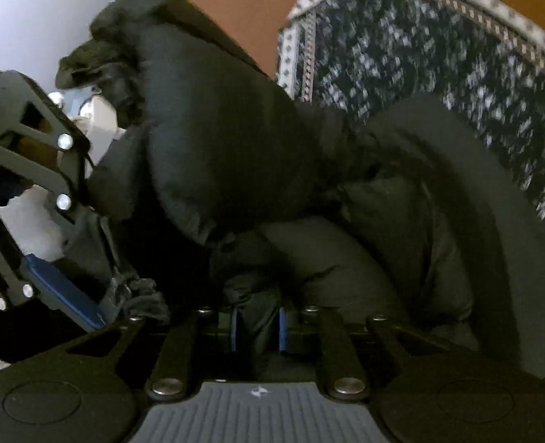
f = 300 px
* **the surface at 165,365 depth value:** 6.2 cm
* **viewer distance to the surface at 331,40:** 31.0 cm
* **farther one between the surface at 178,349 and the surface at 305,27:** The surface at 305,27
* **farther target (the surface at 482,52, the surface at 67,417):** The surface at 482,52
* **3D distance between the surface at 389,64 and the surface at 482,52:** 9.9 cm
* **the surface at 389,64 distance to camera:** 26.2 cm
